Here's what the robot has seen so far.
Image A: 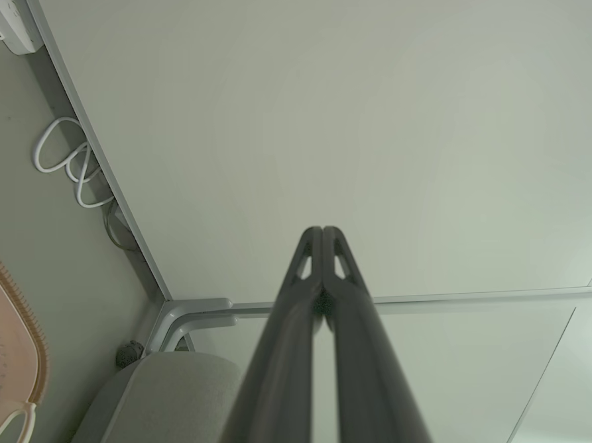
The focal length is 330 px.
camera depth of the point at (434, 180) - 662 mm
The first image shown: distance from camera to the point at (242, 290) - 901 mm
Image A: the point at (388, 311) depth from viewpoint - 911 mm
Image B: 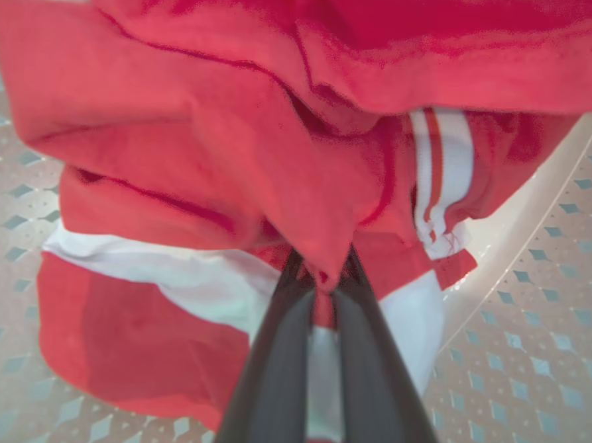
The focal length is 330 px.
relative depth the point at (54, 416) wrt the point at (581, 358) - 22 mm
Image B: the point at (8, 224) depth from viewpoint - 125 mm
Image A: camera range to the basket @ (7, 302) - 403 mm
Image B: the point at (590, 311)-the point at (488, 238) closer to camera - the point at (590, 311)
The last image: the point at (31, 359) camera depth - 126 mm
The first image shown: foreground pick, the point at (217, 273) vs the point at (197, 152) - the point at (197, 152)
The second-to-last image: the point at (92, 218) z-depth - 764 mm
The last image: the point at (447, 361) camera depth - 146 mm
